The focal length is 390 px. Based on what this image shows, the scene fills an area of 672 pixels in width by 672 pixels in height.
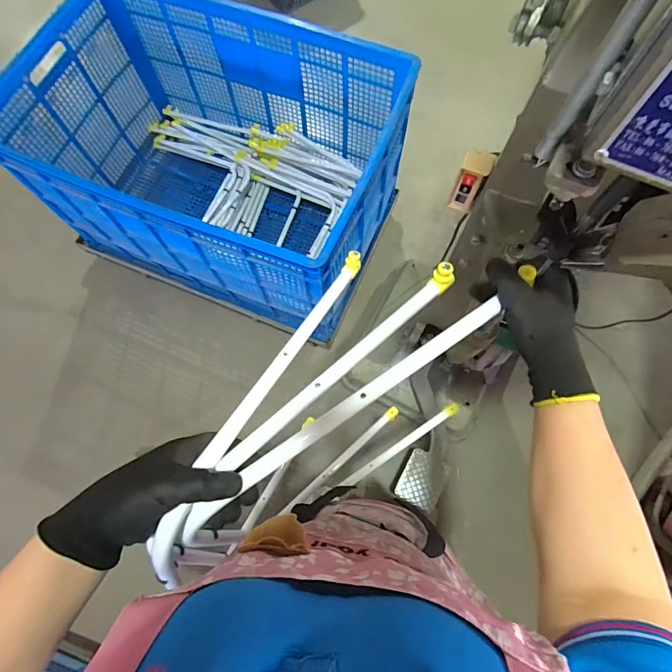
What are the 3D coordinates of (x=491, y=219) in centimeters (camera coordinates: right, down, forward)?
(25.0, -18.7, 64.4)

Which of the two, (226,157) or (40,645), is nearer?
(40,645)

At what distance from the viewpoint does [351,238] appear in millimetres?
1062

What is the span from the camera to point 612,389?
1428 millimetres

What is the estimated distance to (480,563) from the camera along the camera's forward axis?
1.273m

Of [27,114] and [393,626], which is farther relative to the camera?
[27,114]

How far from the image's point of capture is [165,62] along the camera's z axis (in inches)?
55.49

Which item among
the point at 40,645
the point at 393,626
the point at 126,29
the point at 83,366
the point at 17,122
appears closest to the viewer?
the point at 393,626

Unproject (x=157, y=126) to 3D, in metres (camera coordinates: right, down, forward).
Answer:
(-0.710, -0.829, 1.593)

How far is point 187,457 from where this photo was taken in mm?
330

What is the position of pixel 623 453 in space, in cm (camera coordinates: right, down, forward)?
(104.4, 43.1, 142.5)

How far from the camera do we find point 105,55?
131.2 centimetres

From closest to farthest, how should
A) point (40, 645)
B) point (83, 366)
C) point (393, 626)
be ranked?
point (393, 626)
point (40, 645)
point (83, 366)

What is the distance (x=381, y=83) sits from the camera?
1.161 metres

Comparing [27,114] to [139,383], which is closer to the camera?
[27,114]

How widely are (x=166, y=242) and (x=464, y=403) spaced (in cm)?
106.9

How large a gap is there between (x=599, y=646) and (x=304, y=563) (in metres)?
0.189

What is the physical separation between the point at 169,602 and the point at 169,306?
1465mm

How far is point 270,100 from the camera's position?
4.626ft

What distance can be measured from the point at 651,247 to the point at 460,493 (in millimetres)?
1252

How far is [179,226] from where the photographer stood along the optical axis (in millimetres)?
974

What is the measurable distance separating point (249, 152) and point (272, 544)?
60.52 inches

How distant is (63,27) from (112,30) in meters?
0.188
